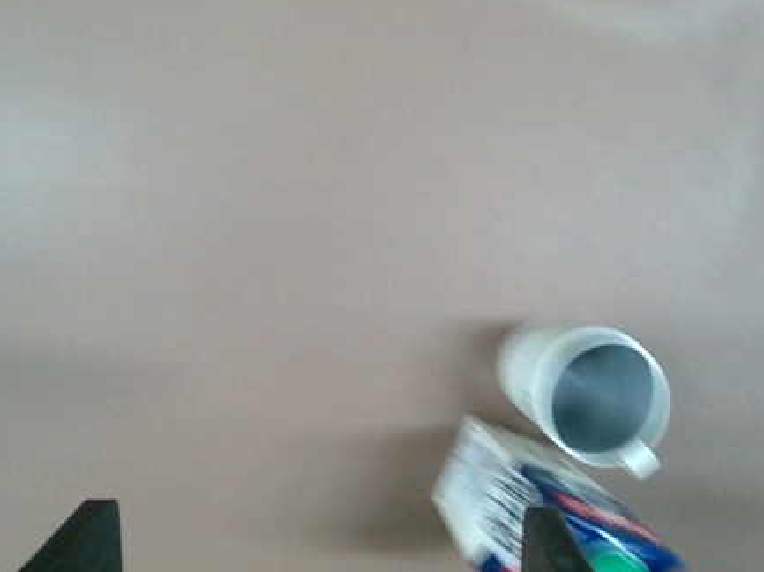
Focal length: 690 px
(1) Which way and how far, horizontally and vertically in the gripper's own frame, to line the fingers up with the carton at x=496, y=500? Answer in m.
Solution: right 0.088 m, down 0.086 m
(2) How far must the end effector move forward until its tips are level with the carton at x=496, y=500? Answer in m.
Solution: 0.233 m
